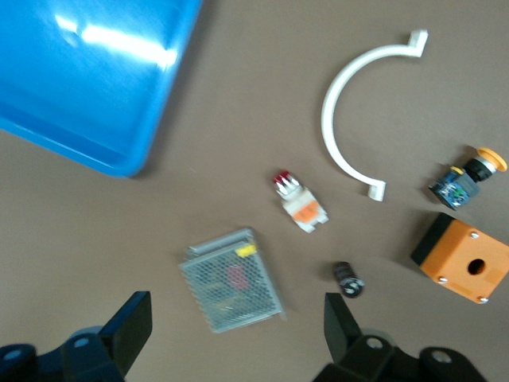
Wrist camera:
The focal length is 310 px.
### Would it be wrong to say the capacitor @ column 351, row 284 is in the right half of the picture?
No

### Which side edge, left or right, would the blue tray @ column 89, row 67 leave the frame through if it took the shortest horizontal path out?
Left

